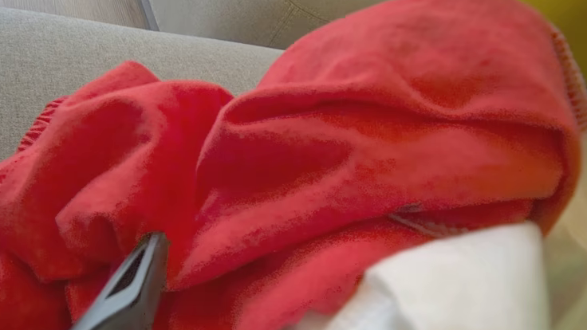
Looking through the camera, point x=243, y=19 is about 507 mm away.
The camera sees point x=564, y=4 at a depth of 706 mm.
In camera coordinates, point x=64, y=5 has a depth of 774 mm.
Along the camera's viewing axis, point x=273, y=36 is 497 mm out.
